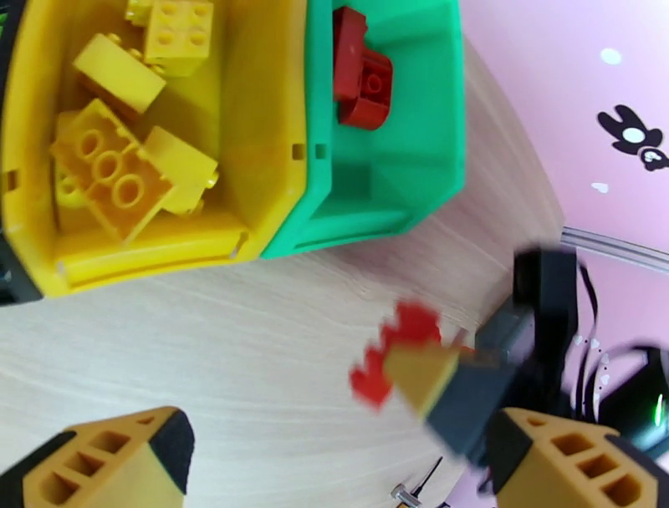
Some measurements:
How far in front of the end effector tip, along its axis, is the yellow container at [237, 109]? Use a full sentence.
The remaining forward travel before the fingers are even with the yellow container at [237, 109] is 12.2 cm.
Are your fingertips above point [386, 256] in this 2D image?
No.
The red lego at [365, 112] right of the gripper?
yes
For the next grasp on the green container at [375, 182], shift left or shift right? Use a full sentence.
To reach the green container at [375, 182], the hand has to go right.
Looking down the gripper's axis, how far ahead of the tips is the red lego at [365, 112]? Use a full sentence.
The approach-axis offset between the TCP and the red lego at [365, 112] is 18.3 cm.
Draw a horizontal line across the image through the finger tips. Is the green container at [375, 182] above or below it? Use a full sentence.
In the image, the green container at [375, 182] is above the finger tips.
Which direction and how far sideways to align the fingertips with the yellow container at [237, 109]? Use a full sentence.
The side offset from the fingertips to the yellow container at [237, 109] works out to 5.3 cm left.
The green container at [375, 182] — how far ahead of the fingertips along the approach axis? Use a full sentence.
Measured along the approach axis, the fingertips are short of the green container at [375, 182] by 20.4 cm.
